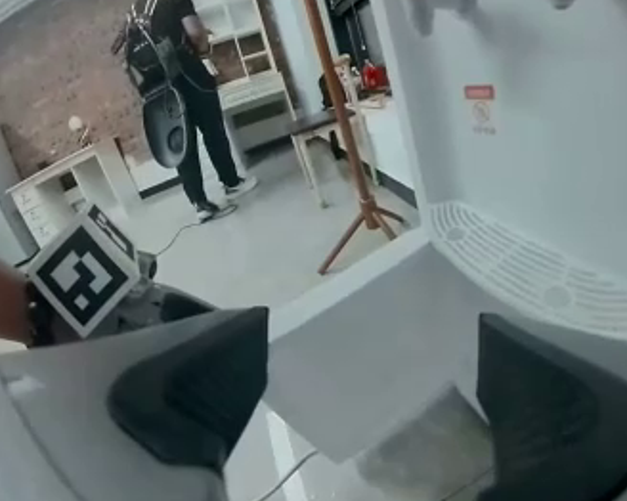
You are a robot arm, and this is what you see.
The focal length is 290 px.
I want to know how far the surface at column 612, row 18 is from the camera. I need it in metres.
Approx. 0.063 metres
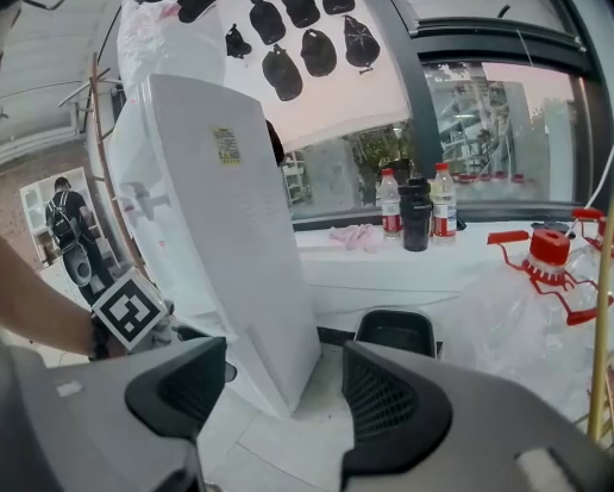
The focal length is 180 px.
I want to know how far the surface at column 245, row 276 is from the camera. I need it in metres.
Approx. 0.311 metres
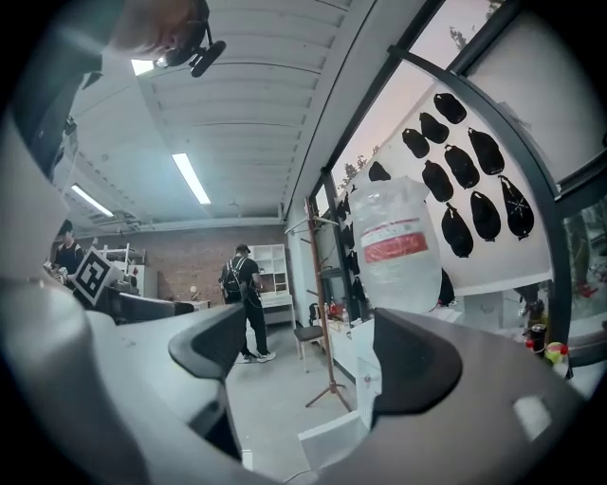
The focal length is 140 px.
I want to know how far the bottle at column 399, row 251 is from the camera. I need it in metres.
Approx. 0.359 metres
